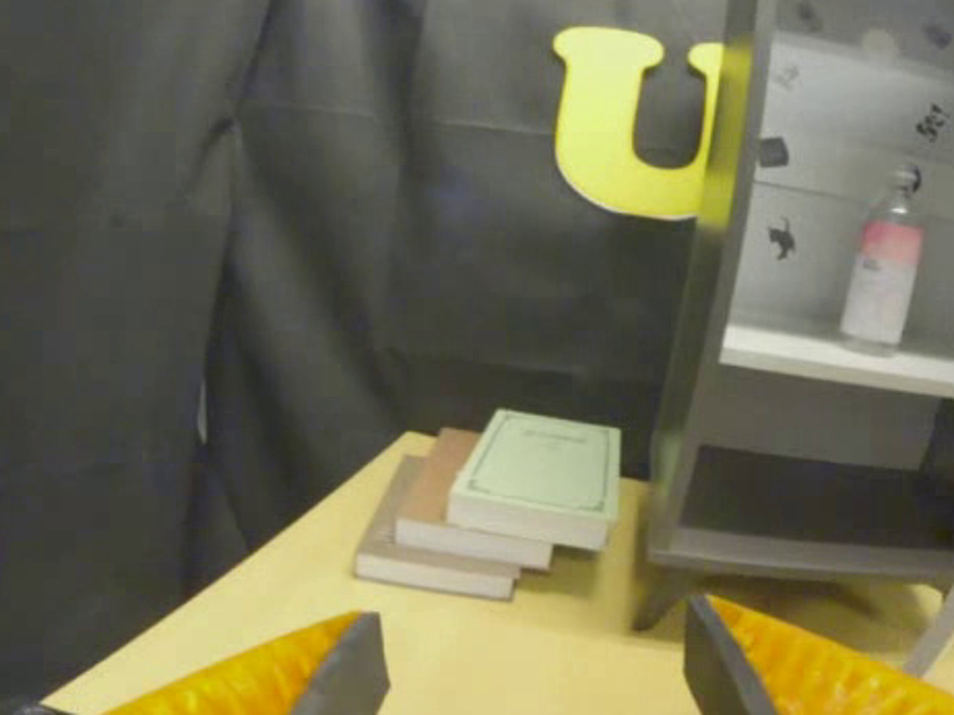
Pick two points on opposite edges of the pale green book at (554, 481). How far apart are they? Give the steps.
Real size ≈ 18.6 cm
Edges: (465, 466), (618, 492)
Size in pixels = sqrt((618 - 465)^2 + (492 - 466)^2) = 155 px
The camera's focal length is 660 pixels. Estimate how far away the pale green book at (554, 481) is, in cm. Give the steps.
Depth = focal length * real size / size in pixels = 660 * 18.6 / 155 = 79.2 cm
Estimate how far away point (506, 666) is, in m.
0.563
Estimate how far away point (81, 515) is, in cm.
78.4
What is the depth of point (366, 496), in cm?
87.5
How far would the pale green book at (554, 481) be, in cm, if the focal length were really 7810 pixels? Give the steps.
Depth = focal length * real size / size in pixels = 7810 * 18.6 / 155 = 937.2 cm
